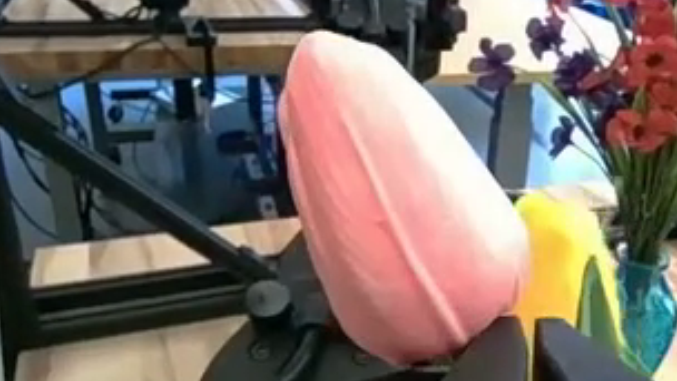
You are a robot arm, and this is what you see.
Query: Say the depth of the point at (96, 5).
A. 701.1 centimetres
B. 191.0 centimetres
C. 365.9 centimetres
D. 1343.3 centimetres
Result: B. 191.0 centimetres
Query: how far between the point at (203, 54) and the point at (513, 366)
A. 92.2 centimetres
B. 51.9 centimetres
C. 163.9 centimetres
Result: C. 163.9 centimetres
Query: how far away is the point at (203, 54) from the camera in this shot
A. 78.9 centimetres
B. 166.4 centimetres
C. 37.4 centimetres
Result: B. 166.4 centimetres
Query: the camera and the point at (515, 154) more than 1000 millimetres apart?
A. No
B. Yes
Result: B. Yes
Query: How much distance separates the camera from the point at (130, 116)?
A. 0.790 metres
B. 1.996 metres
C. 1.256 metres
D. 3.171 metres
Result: D. 3.171 metres
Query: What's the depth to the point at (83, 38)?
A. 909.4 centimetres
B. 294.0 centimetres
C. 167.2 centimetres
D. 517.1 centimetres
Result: C. 167.2 centimetres
